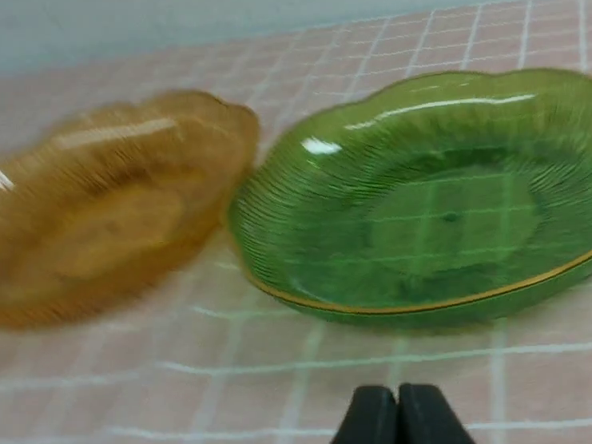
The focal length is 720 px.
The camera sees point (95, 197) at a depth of 0.567 m.
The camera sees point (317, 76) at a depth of 0.660 m.
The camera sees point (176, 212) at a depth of 0.512 m.
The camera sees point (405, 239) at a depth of 0.403 m.
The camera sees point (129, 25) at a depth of 0.872 m.
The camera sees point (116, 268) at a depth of 0.428 m.
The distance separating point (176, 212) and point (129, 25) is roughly 0.435 m.
